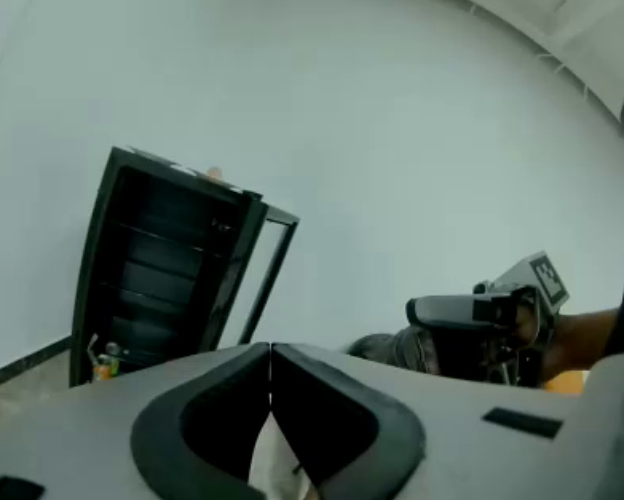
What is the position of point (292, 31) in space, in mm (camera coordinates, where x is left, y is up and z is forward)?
(60, 1251, 1066)

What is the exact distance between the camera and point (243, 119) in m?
1.133

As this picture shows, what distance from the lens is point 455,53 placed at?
1115 mm

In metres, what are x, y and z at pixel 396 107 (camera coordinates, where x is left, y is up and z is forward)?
(-0.478, 0.746, 1.160)

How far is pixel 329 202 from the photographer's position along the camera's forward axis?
1.218 m

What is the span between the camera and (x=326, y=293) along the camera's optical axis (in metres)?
1.281

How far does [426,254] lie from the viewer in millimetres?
1273

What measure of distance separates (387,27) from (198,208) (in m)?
1.502

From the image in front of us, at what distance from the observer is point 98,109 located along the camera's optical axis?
0.584 m

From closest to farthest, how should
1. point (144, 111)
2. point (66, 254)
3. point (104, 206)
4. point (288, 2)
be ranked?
point (104, 206) < point (66, 254) < point (144, 111) < point (288, 2)

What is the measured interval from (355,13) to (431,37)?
0.484m

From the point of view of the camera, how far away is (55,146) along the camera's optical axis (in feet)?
1.567

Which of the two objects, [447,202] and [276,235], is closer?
[276,235]

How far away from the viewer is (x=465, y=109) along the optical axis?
1.169 meters

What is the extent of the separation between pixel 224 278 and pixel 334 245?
2.484ft

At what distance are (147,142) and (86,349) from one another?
1.000m

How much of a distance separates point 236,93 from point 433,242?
4.379 ft

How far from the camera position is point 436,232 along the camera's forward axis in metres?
1.259

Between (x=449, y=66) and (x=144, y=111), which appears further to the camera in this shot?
(x=449, y=66)

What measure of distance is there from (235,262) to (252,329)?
502 mm

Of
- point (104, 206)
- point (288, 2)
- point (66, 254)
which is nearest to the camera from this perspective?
point (104, 206)

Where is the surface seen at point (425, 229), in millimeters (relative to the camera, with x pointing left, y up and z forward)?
(-604, 102, 1255)

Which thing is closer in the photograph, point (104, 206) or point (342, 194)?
point (104, 206)
